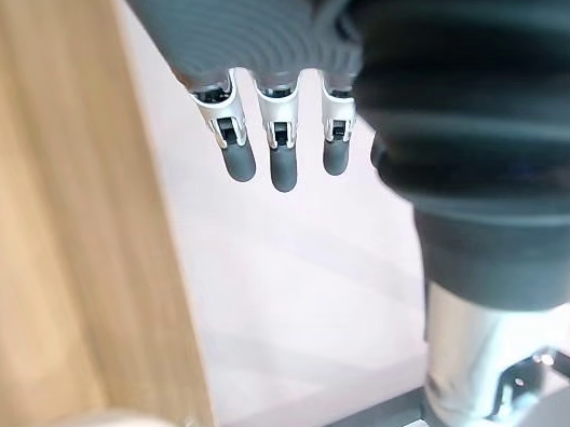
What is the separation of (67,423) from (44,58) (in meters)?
0.175

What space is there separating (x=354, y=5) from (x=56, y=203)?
0.189 meters

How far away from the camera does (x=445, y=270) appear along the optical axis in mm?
59

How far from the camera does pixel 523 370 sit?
6.3cm

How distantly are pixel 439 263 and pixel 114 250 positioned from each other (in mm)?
183

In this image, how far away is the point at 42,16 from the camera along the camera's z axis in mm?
169

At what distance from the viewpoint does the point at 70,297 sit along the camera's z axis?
0.187m

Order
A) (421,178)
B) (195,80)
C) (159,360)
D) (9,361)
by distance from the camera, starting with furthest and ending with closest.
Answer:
(159,360) > (9,361) > (195,80) > (421,178)

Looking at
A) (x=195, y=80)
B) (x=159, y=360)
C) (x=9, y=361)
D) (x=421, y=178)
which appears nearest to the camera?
(x=421, y=178)

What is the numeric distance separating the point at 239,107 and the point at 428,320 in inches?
4.23

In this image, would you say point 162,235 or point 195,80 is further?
point 162,235

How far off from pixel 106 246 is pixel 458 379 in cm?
18.6

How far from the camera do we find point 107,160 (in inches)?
7.33

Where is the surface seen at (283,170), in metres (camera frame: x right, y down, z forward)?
(-0.001, -0.026, 0.197)

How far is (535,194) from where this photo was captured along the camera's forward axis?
0.044 meters

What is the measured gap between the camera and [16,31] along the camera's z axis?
16.5 cm

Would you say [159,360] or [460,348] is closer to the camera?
[460,348]

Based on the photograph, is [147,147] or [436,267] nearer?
[436,267]

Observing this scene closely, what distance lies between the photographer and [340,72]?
2.73 inches

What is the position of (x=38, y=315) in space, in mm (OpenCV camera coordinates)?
(-134, 56, 181)

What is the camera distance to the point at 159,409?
21.4 centimetres

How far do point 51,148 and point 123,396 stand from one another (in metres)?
0.153

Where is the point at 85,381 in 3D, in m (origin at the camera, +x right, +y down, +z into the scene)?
(-0.119, 0.100, 0.196)
